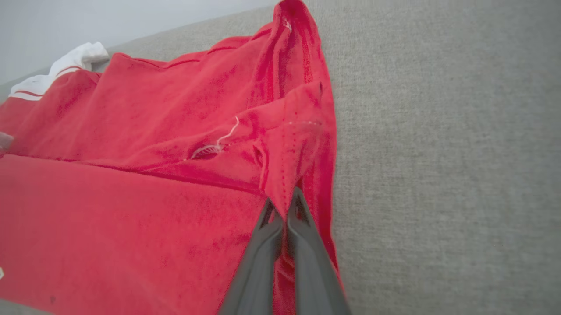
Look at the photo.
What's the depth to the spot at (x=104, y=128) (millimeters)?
178 millimeters
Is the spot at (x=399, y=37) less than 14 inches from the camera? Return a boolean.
true
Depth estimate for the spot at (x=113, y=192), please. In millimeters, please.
145 millimeters
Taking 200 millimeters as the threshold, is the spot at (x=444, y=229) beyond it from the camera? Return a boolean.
false
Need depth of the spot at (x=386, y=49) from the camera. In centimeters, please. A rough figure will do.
16 centimeters
